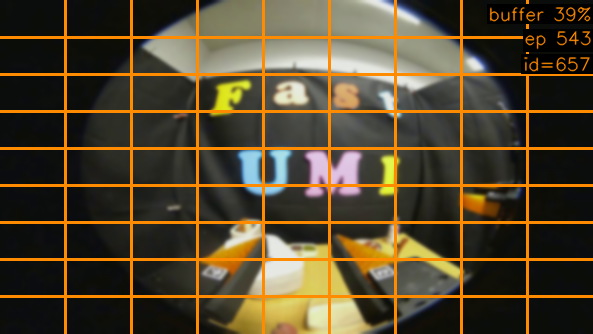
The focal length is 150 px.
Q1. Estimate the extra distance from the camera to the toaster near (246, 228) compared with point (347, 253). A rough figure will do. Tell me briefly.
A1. 59 cm, approximately.

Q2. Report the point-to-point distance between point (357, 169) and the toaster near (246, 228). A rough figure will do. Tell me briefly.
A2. roughly 75 cm

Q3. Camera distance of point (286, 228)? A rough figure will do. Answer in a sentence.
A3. I'd say 86 cm.

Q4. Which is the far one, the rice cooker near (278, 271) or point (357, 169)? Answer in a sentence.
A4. Point (357, 169) is further.

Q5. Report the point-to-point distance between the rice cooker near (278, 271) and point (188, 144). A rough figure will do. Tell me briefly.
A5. Around 106 cm, point to point.

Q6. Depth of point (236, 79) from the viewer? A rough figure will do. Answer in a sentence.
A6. I'd say 91 cm.

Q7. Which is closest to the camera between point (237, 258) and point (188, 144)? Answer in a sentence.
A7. Point (237, 258) is nearer.

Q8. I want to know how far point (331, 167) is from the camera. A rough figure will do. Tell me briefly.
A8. Looks like 87 cm.

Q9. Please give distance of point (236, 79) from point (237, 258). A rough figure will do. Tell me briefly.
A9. About 130 cm apart.

